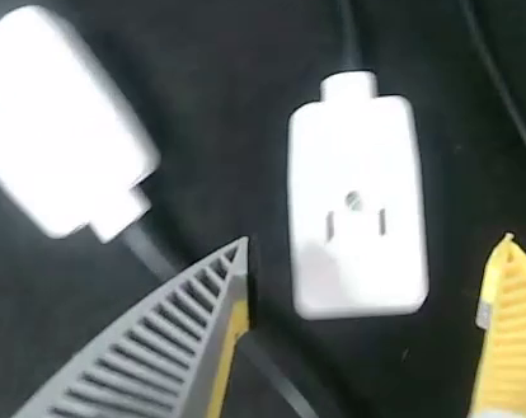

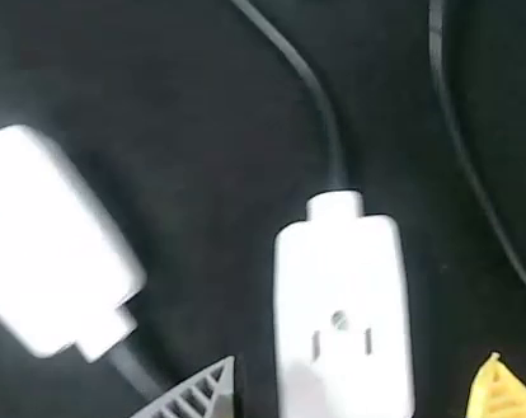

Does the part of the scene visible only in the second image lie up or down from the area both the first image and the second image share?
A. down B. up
B
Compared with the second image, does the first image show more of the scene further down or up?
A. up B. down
B
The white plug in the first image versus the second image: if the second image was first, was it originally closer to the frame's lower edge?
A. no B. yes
B
